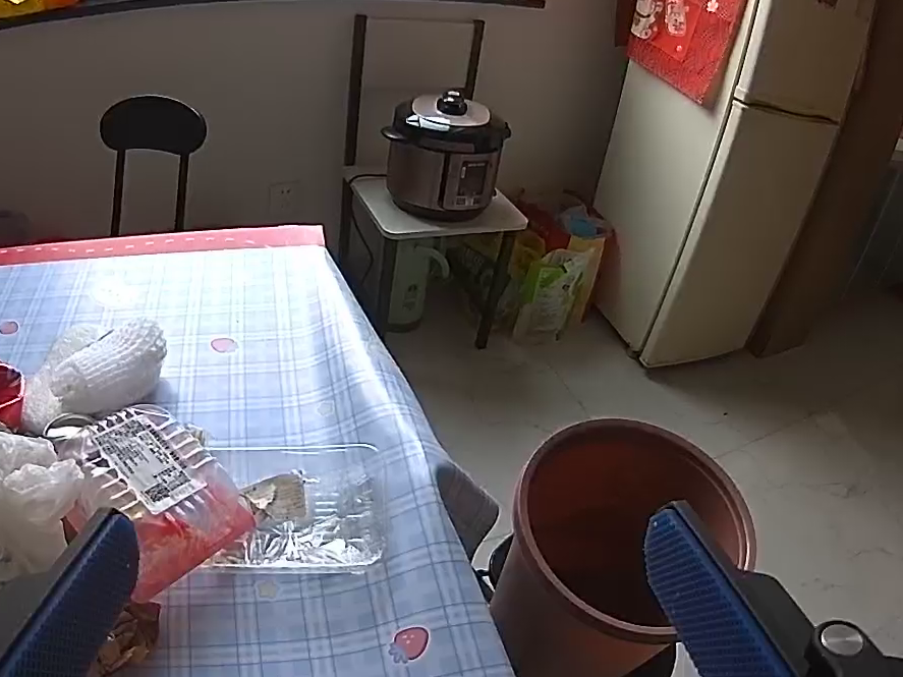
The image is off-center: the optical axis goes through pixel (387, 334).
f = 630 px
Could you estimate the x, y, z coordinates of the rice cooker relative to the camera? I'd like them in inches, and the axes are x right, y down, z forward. (5.0, -16.6, 53.3)
